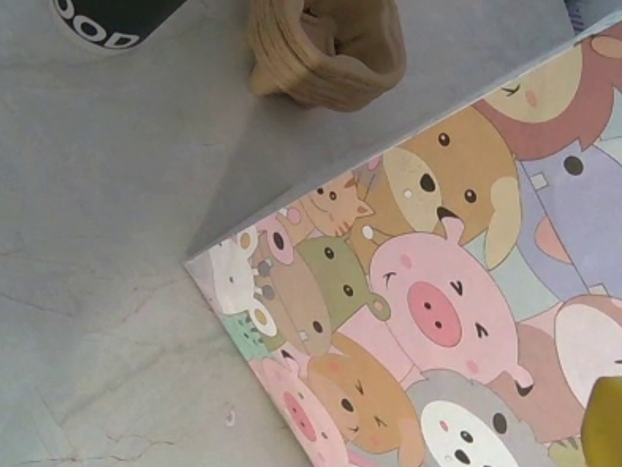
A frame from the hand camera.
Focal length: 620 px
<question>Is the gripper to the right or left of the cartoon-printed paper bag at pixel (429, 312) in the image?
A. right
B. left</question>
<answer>B</answer>
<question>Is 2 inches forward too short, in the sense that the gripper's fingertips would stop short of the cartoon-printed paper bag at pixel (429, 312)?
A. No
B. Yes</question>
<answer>B</answer>
